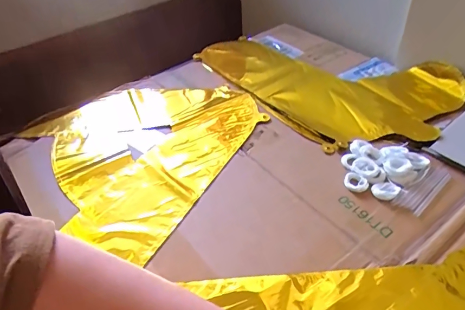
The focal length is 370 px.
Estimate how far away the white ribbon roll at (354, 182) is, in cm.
42.2
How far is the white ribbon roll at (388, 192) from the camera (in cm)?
41.2
